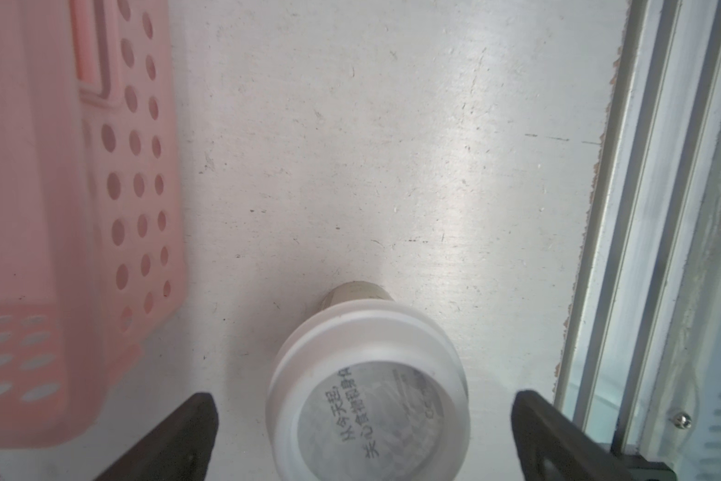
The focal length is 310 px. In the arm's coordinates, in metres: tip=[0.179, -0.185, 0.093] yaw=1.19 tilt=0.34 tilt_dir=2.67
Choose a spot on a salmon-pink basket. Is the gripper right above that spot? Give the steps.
Salmon-pink basket: pixel (31, 235)
Spot straight below the gripper: (346, 388)
Error right in the image ≈ -0.157 m
Error up in the image ≈ 0.035 m
Image right, in the arm's axes = (cos(yaw), sin(yaw)) = (cos(1.19), sin(1.19)) = (0.372, 0.928)
Image up, in the arm's axes = (-sin(yaw), cos(yaw)) = (-0.928, 0.372)
Move = error right · image right + error up · image up = -0.157 · (0.372, 0.928) + 0.035 · (-0.928, 0.372) = (-0.091, -0.133) m
Target = tip + move = (0.179, -0.185) + (-0.091, -0.133) = (0.088, -0.318) m
Distance to move = √((-0.091)² + (-0.133)²) = 0.161 m
Lined up (within 0.02 m)? 0.161 ≥ 0.02, so no
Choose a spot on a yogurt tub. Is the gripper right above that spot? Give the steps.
Yogurt tub: pixel (394, 389)
Spot straight below the gripper: (346, 388)
Error right in the image ≈ 0.016 m
Error up in the image ≈ -0.001 m
Image right, in the arm's axes = (cos(yaw), sin(yaw)) = (cos(1.19), sin(1.19)) = (0.372, 0.928)
Image up, in the arm's axes = (-sin(yaw), cos(yaw)) = (-0.928, 0.372)
Move = error right · image right + error up · image up = 0.016 · (0.372, 0.928) + (-0.001) · (-0.928, 0.372) = (0.007, 0.014) m
Target = tip + move = (0.179, -0.185) + (0.007, 0.014) = (0.186, -0.171) m
Distance to move = √(0.007² + 0.014²) = 0.016 m
Lined up (within 0.02 m)? 0.016 < 0.02, so yes
